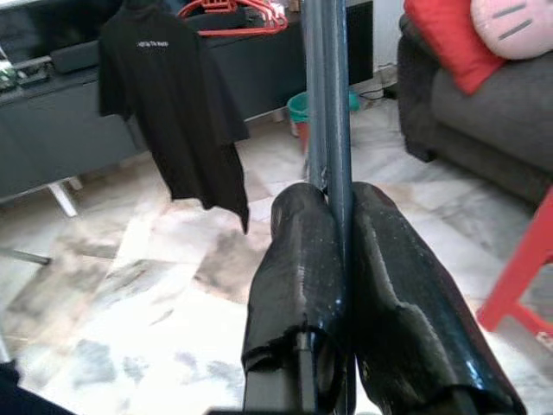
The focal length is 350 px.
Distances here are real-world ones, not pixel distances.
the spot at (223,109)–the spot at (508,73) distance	78.6 centimeters
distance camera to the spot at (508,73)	97.0 centimeters
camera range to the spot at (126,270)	121.9 centimeters
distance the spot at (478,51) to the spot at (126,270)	128.9 centimeters
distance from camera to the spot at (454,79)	107.5 centimeters
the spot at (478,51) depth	98.6 centimeters
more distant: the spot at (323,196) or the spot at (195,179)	the spot at (195,179)
